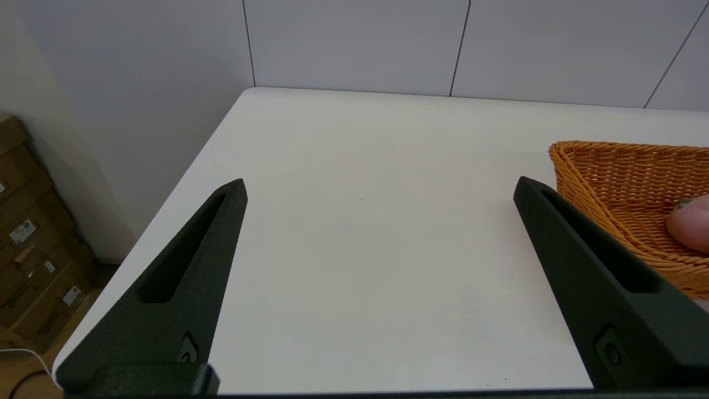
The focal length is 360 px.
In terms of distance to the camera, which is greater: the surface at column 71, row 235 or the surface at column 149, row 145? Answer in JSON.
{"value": "surface at column 71, row 235"}
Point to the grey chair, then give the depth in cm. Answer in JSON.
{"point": null, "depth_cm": null}
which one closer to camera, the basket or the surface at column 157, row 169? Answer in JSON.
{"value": "basket"}
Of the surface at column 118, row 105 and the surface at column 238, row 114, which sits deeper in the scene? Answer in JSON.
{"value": "surface at column 118, row 105"}
